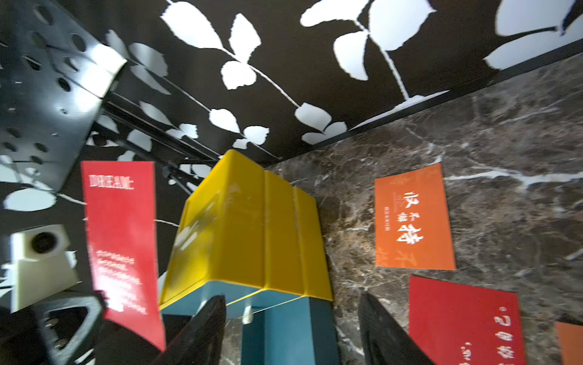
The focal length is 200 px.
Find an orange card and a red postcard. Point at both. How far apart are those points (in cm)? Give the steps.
Orange card: pixel (411, 218), depth ≈ 30.8 cm
Red postcard: pixel (464, 321), depth ≈ 22.6 cm
Difference across the image ≈ 9.5 cm
Depth difference = 30.8 − 22.6 = 8.2 cm
Distance = √(difference across the image² + depth difference²) = √(9.5² + 8.2²) = 12.5 cm
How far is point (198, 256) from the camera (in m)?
0.263
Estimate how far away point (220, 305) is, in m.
0.090
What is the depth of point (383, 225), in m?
0.336
